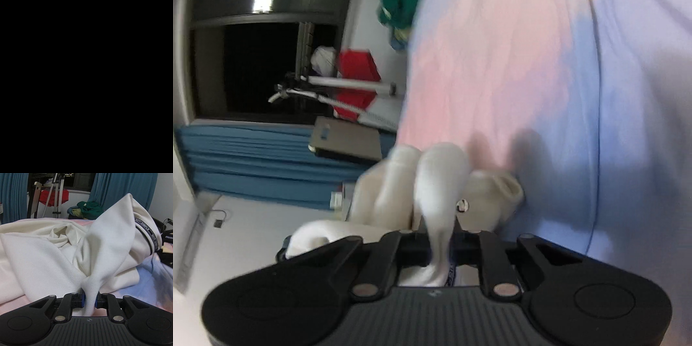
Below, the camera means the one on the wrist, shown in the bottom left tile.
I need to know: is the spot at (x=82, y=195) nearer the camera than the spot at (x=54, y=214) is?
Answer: no
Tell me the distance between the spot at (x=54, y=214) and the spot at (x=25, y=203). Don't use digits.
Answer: seventy-six centimetres
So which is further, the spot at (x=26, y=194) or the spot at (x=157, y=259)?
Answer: the spot at (x=26, y=194)
